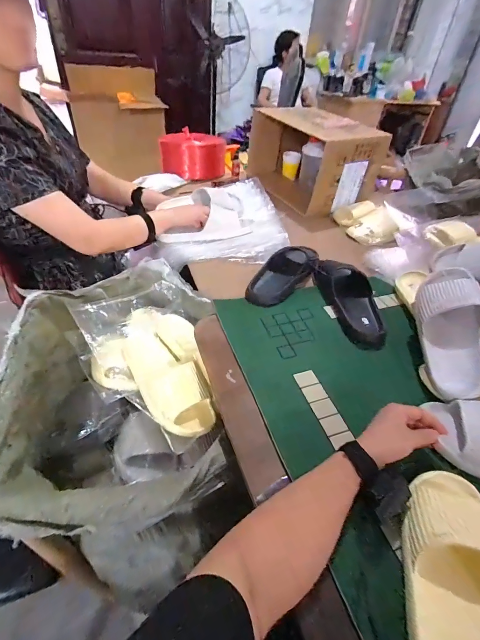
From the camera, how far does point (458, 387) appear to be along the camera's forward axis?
1.758 ft

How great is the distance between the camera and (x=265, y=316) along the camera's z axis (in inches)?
26.55

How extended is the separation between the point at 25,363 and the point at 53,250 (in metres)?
0.353

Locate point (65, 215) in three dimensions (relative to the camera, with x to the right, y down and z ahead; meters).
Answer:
(-0.401, -0.239, 0.743)

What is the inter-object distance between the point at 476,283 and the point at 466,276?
3.7cm

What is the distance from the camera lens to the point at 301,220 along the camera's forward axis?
1.074 metres

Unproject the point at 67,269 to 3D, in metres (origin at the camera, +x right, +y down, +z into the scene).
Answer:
(-0.452, -0.132, 0.847)

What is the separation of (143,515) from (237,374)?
249 mm

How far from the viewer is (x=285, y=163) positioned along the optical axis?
1238mm

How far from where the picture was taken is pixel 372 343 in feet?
2.093

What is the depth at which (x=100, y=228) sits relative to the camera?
791 mm

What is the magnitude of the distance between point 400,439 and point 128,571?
49.6cm

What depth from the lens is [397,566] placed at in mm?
383

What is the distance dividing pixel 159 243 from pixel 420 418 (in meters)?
0.703

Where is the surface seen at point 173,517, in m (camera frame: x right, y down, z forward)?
(-0.108, 0.322, 0.529)

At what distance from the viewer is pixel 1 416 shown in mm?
482

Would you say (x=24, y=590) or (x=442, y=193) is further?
(x=442, y=193)

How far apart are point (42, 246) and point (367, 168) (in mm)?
987

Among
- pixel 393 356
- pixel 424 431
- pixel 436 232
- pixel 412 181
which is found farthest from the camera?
pixel 412 181

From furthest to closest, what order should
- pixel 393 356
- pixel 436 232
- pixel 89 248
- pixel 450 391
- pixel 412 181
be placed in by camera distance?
pixel 412 181
pixel 436 232
pixel 89 248
pixel 393 356
pixel 450 391

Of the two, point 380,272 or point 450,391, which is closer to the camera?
point 450,391

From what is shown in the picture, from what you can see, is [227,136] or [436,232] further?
[227,136]

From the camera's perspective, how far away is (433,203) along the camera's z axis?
1203 mm
